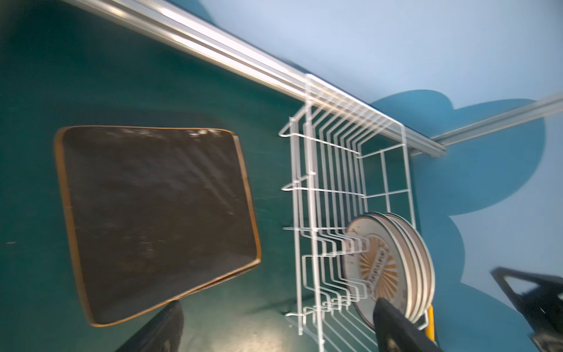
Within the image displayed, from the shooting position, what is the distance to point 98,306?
208 millimetres

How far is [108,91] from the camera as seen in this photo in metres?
0.270

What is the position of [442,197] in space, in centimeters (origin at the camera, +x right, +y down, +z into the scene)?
(60.8, 0.5, 72.5)

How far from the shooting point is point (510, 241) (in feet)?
1.950

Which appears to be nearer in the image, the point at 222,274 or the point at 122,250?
the point at 122,250

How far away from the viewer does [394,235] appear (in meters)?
0.336

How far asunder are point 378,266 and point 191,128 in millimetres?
395

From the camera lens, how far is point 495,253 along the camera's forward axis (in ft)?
2.022

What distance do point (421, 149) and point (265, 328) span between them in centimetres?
71.6

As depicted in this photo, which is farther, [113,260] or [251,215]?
[251,215]

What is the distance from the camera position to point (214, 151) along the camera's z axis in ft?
0.999

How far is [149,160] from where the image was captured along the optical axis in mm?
256

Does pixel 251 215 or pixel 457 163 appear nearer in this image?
pixel 251 215

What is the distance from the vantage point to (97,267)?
0.696 feet

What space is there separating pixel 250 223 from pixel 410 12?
0.386 metres

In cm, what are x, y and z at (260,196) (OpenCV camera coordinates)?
(-3.1, 0.2, 37.5)

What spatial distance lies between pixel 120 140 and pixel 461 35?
54.8 cm
